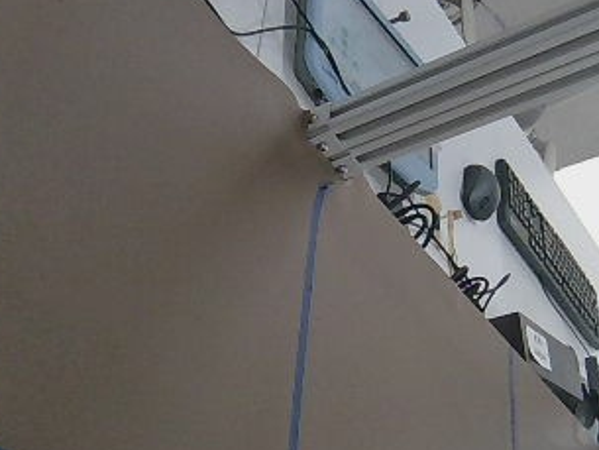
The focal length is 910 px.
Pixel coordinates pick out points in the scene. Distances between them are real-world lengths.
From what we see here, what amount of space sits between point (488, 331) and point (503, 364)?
4.6cm

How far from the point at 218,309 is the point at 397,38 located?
0.719 meters

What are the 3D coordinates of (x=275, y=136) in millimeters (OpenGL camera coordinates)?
(-19, 71, -741)

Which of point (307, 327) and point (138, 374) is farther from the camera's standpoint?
point (307, 327)

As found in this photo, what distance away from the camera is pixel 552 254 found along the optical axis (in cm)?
162.1

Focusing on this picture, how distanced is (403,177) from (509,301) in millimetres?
386

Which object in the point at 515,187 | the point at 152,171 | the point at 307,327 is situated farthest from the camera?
the point at 515,187

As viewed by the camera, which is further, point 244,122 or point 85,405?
point 244,122

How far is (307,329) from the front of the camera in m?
0.696

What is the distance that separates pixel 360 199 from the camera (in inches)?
33.02

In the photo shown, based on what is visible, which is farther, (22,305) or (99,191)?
(99,191)

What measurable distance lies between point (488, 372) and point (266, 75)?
1.398ft

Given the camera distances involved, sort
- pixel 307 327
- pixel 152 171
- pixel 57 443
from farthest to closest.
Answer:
pixel 307 327 → pixel 152 171 → pixel 57 443

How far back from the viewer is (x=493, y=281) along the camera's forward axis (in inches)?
54.60

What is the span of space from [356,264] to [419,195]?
18.02 inches

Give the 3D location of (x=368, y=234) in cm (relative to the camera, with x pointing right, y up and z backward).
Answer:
(6.2, -0.9, -83.0)

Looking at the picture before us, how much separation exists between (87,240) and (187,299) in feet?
0.284

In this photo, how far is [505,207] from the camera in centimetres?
148.0

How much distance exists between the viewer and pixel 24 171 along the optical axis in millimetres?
503

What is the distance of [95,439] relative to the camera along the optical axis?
1.592 ft

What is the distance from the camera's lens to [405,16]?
1272 mm

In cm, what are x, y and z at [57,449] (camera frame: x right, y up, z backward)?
(-12.3, -11.4, -46.2)

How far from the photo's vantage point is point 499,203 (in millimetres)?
1491
